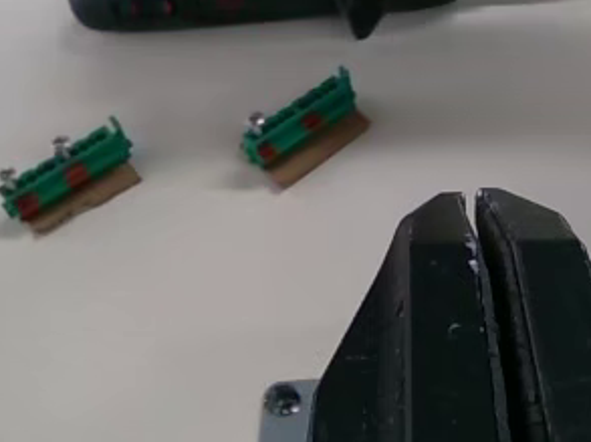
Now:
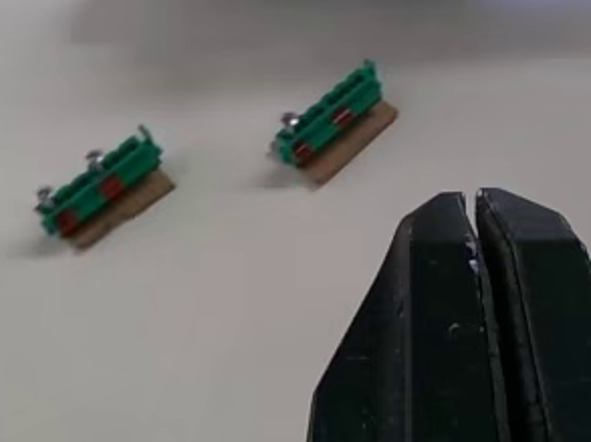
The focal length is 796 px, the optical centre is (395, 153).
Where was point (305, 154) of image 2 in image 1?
[271, 156]
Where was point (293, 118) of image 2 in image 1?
[261, 117]
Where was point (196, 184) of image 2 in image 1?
[163, 179]
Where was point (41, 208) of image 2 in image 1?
[3, 190]
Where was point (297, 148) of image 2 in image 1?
[263, 149]
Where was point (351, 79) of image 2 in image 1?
[325, 86]
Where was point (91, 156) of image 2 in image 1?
[58, 142]
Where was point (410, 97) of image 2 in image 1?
[386, 111]
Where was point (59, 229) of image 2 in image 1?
[19, 211]
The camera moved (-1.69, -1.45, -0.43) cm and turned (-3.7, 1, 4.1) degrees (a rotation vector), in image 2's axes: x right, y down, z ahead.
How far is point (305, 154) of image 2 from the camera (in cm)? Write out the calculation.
In image 1: (271, 156)
Lens distortion: small
Corrected for the turn = (271, 156) rotated by (3.7, -1, -4.1) degrees = (255, 114)
Shift in x = 255 − 305 = -50 px
Pixels from centre = 255 − 395 = -140 px
Depth = (focal length × move right − pixels from centre × move ahead) / shift = (796 × (-1.69) − (-140) × (-0.43)) / (-50) = (-1345.24 − 60.2) / (-50) = -1405.44 / (-50) = 28.1 cm
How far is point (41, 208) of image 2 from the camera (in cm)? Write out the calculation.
In image 1: (3, 190)
Lens distortion: small
Corrected for the turn = (3, 190) rotated by (3.7, -1, -4.1) degrees = (-12, 167)
Shift in x = -12 − 41 = -53 px
Pixels from centre = -12 − 395 = -407 px
Depth = (focal length × move right − pixels from centre × move ahead) / shift = (796 × (-1.69) − (-407) × (-0.43)) / (-53) = (-1345.24 − 175.01) / (-53) = -1520.25 / (-53) = 28.7 cm
